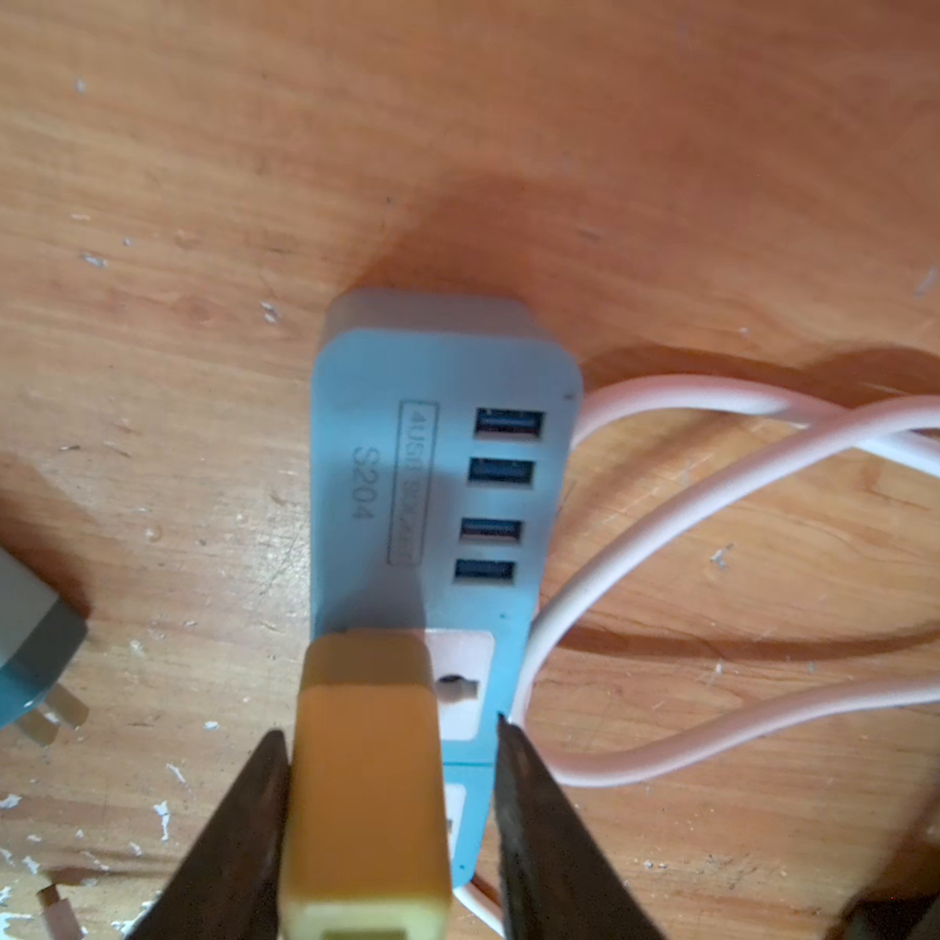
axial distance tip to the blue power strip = 0.022 m.
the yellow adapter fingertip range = 0.016 m.
